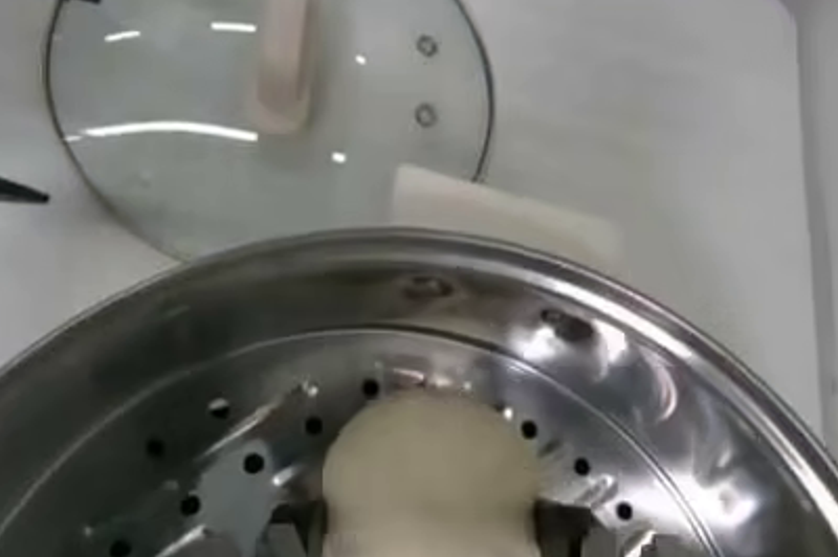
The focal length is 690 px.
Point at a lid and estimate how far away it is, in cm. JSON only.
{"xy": [214, 183], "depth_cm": 41.5}
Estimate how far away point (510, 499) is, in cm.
22.8
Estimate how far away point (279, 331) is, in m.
0.243
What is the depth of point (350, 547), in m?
0.221
